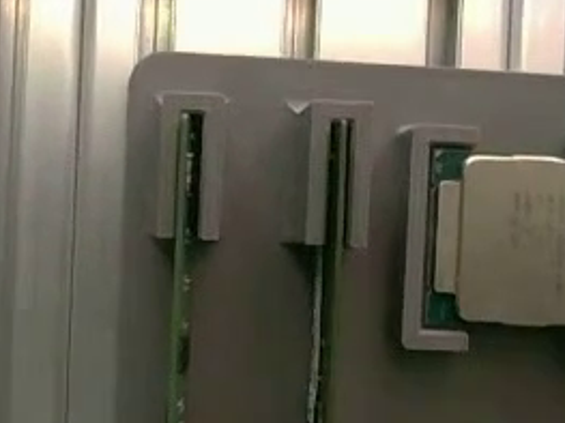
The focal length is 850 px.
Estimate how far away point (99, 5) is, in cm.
23.1
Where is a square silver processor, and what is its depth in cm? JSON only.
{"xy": [531, 228], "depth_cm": 21.6}
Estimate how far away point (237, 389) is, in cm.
22.7
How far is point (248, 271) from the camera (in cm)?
22.7
